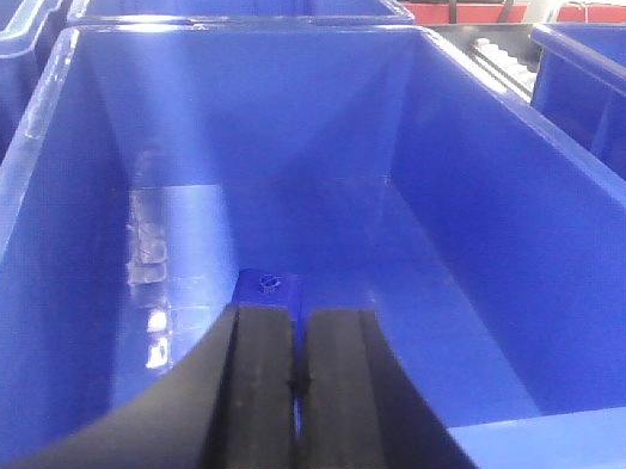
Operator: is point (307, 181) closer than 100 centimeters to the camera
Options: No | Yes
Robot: Yes
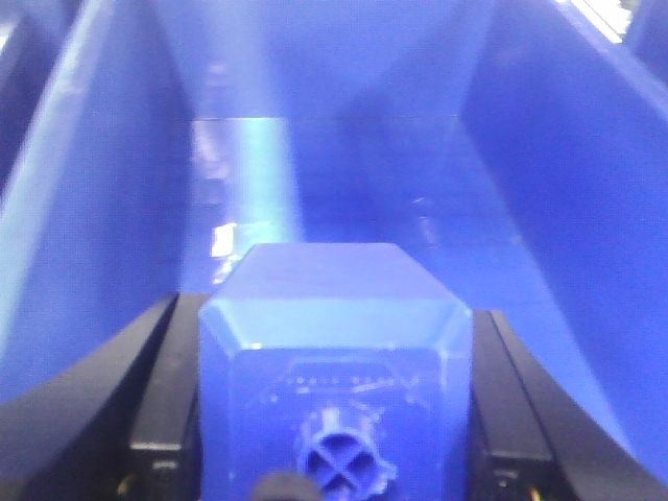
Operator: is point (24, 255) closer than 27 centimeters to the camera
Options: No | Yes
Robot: Yes
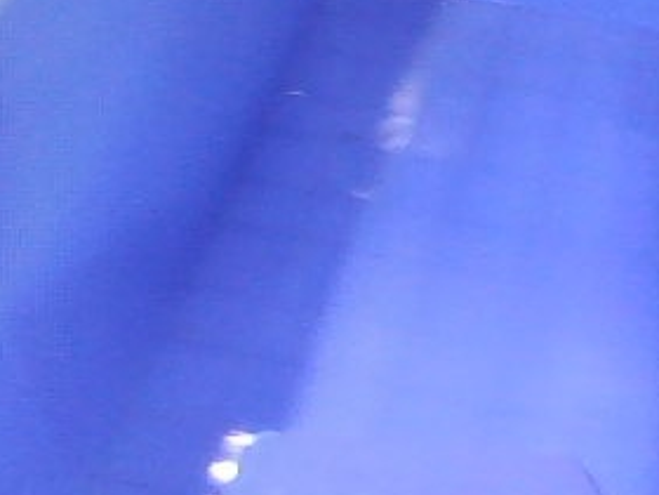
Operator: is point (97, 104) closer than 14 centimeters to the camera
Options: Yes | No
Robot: No
